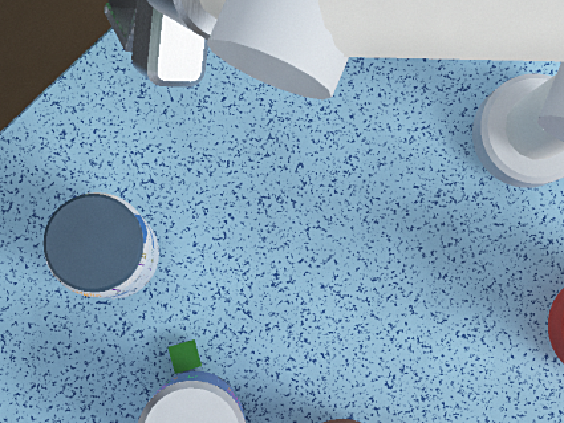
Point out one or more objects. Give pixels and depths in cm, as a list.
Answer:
- block (185, 356): 78.8 cm

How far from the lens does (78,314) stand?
0.805m

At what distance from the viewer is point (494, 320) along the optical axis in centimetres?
82.0

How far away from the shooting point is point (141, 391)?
0.803 metres

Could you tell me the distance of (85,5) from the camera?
4.599 feet

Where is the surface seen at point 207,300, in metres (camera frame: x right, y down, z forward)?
(-0.052, 0.063, 0.811)

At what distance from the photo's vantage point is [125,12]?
27.96 inches

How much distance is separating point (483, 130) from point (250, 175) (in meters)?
0.166

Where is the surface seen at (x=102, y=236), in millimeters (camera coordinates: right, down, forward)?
(-105, 15, 675)

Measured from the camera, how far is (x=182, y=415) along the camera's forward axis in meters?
0.683

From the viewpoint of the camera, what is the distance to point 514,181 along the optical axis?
805mm

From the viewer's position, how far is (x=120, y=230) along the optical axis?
676 millimetres
